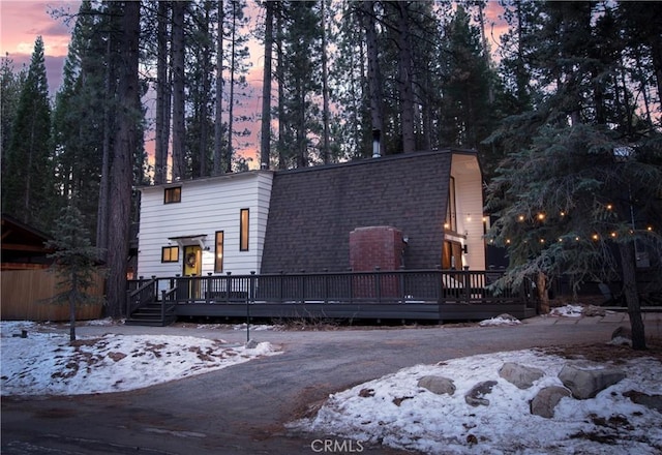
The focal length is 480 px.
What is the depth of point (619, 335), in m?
6.95
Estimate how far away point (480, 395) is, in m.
5.10
